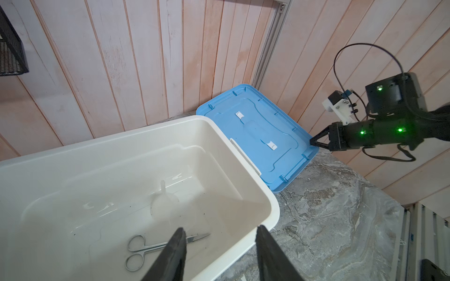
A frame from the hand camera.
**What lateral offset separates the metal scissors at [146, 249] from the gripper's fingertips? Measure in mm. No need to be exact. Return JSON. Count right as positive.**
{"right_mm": -141}

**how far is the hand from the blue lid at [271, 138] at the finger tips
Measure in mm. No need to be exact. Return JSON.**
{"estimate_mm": 420}

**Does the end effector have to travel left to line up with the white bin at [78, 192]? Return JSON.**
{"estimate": true}

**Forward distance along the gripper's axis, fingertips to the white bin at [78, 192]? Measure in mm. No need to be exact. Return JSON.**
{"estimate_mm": 148}

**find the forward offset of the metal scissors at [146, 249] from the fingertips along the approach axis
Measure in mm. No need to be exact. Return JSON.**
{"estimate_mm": 128}

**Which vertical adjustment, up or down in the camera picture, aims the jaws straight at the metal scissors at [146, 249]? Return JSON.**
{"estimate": "down"}

